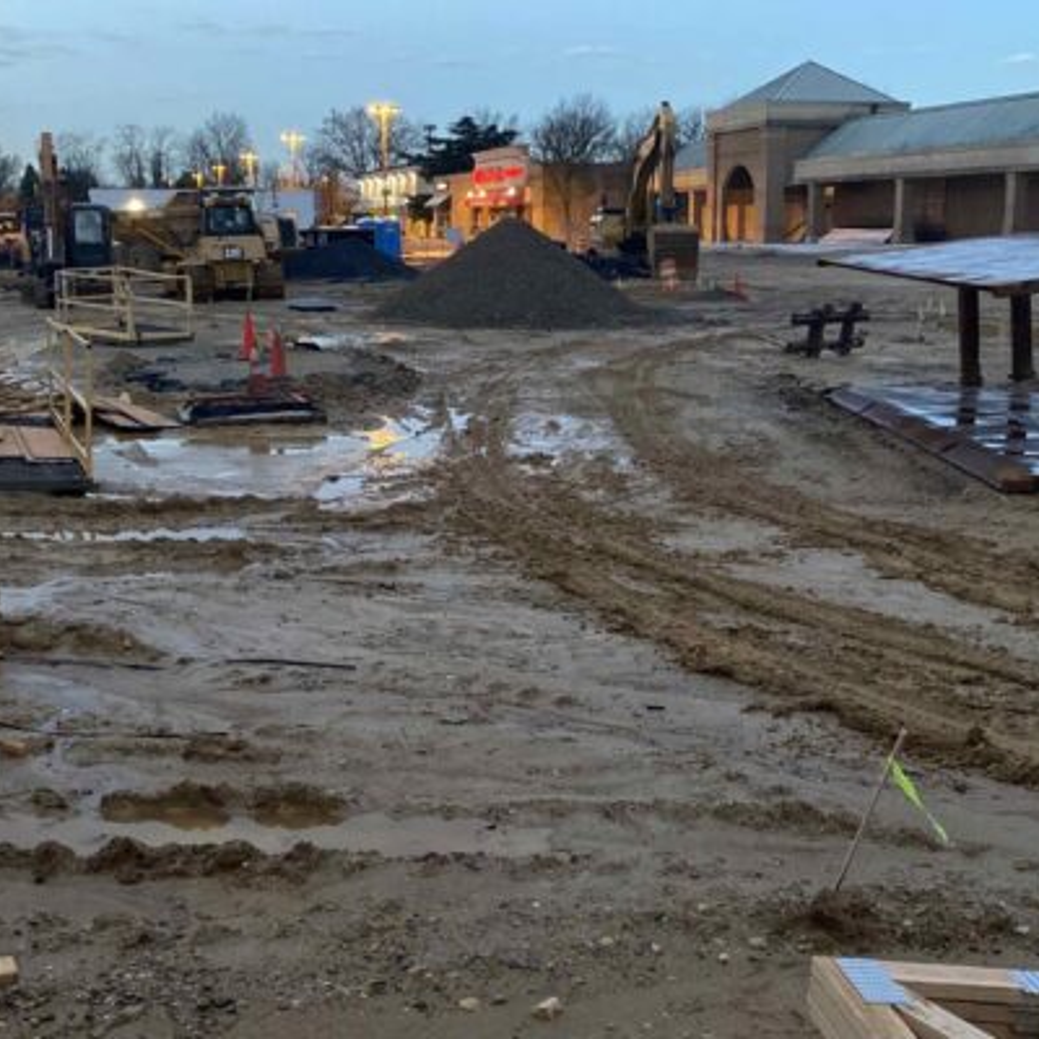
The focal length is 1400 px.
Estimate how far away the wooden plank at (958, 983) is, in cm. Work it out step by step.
Endpoints: (889, 976), (1014, 984)
Real span ≈ 30.8 cm
Apparent span = sqrt((1014 - 889)^2 + (984 - 976)^2) = 125 px
Distance = focal length * real span / apparent span = 1400 * 30.8 / 125 = 345.0 cm
